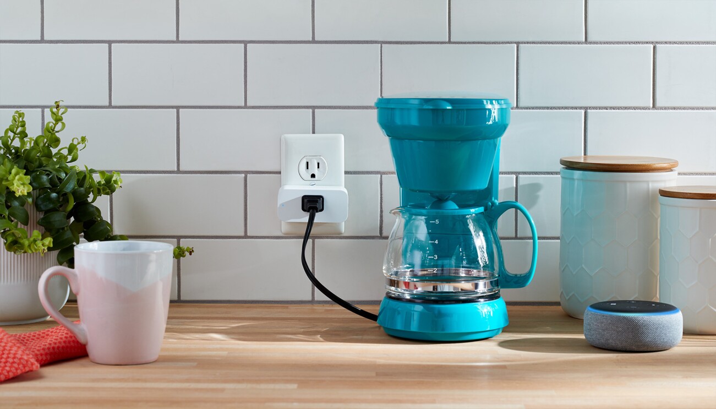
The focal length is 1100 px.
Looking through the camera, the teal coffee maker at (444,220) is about 119.3 cm away.
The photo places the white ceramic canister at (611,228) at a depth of 121.5 cm.
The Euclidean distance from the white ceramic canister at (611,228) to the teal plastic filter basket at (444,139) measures 23.2 cm.
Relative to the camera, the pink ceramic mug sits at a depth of 103.7 cm.
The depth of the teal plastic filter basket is 112.4 cm.
